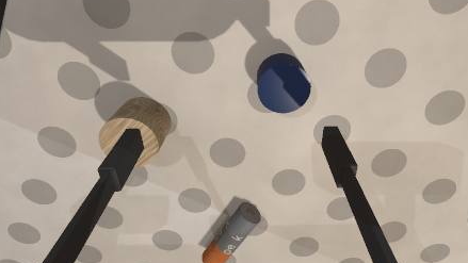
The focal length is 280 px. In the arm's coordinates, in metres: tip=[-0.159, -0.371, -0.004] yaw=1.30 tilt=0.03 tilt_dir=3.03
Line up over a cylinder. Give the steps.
Cylinder: pixel (283, 83)
Spot straight below the gripper: (236, 98)
Gap right in the picture ≈ 0.030 m
Gap up in the picture ≈ 0.020 m
Picture right, in the arm's axes = (cos(yaw), sin(yaw)) = (cos(1.30), sin(1.30)) = (0.267, 0.964)
Picture up, in the arm's axes = (-sin(yaw), cos(yaw)) = (-0.964, 0.267)
Move = gap right × picture right + gap up × picture up = 0.030 × (0.267, 0.964) + 0.020 × (-0.964, 0.267) = (-0.011, 0.034) m
Goal = tip + move = (-0.159, -0.371) + (-0.011, 0.034) = (-0.170, -0.337) m
Length of the move = √((-0.011)² + 0.034²) = 0.036 m
Lined up before the move (within 0.02 m)? 0.036 ≥ 0.02, so no
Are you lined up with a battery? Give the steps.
Battery: pixel (230, 236)
Spot straight below the gripper: (236, 98)
Gap right in the picture ≈ -0.008 m
Gap up in the picture ≈ -0.118 m
Picture right, in the arm's axes = (cos(yaw), sin(yaw)) = (cos(1.30), sin(1.30)) = (0.267, 0.964)
Picture up, in the arm's axes = (-sin(yaw), cos(yaw)) = (-0.964, 0.267)
Move = gap right × picture right + gap up × picture up = -0.008 × (0.267, 0.964) + (-0.118) × (-0.964, 0.267) = (0.112, -0.039) m
Goal = tip + move = (-0.159, -0.371) + (0.112, -0.039) = (-0.047, -0.410) m
Length of the move = √(0.112² + (-0.039)²) = 0.119 m
Lined up (within 0.02 m)? 0.119 ≥ 0.02, so no
